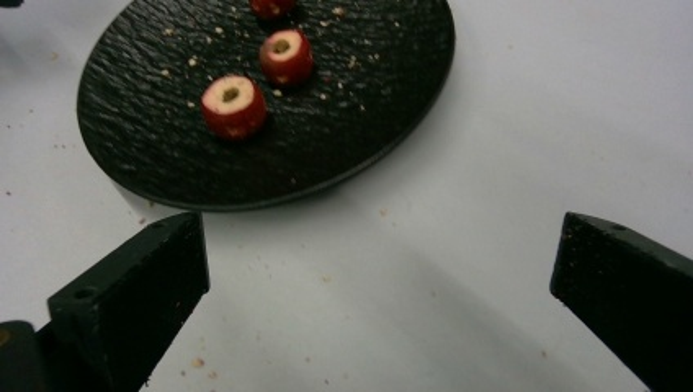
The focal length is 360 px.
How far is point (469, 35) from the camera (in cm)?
21.0
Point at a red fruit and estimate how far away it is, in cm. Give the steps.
Pixel: (234, 110)
Edges: (219, 78), (248, 137)
Apparent span = sqrt((248 - 219)**2 + (137 - 78)**2) = 66 px
Actual span ~ 3.3 cm
Depth = focal length * actual span / apparent span = 360 * 3.3 / 66 = 18.0 cm
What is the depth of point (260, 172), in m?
0.162
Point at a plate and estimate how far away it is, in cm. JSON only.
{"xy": [174, 44], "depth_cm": 22.1}
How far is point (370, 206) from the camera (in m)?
0.166
